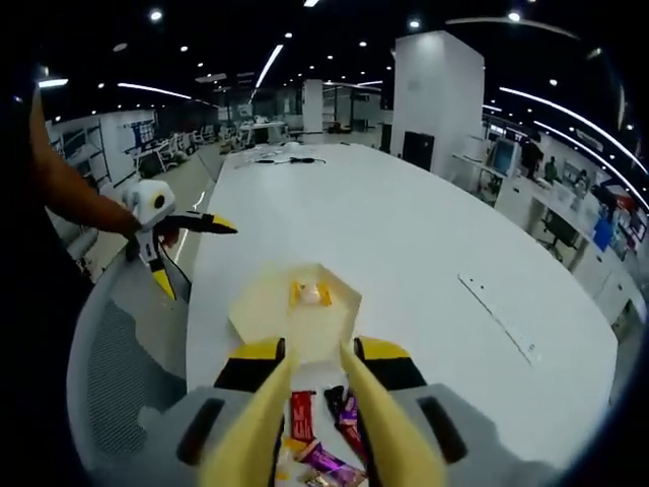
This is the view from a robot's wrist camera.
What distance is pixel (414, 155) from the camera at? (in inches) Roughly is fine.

about 96 in

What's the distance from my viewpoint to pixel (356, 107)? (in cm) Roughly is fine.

about 549 cm

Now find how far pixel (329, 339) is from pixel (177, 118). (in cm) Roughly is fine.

about 720 cm

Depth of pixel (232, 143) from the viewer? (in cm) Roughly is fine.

about 479 cm

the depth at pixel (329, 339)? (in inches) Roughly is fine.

about 12 in

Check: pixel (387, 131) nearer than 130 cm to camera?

no

